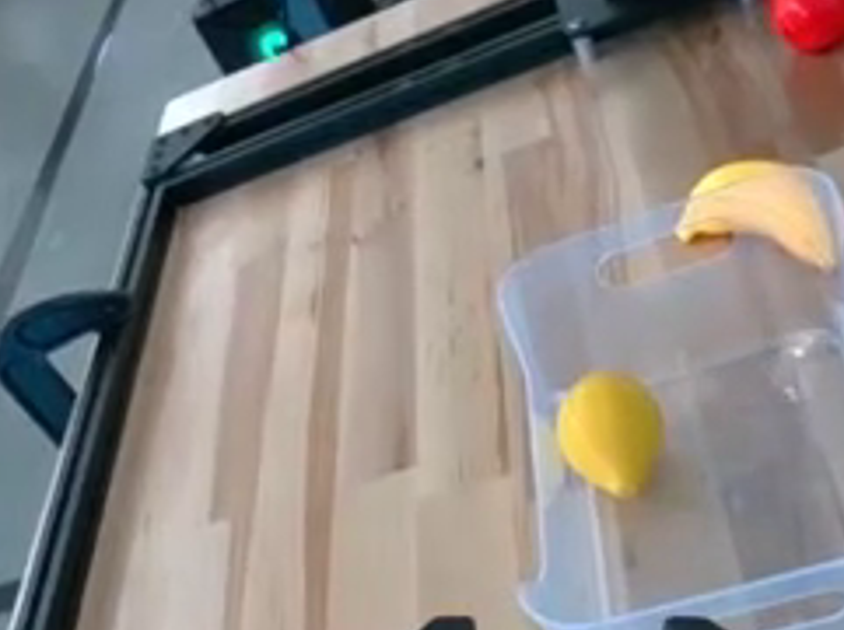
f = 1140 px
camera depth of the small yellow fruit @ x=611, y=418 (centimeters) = 47.2
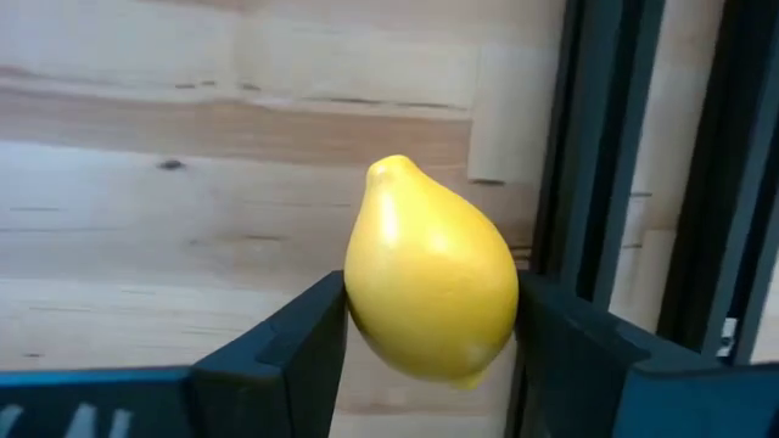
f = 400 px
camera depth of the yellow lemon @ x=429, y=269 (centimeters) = 9.0
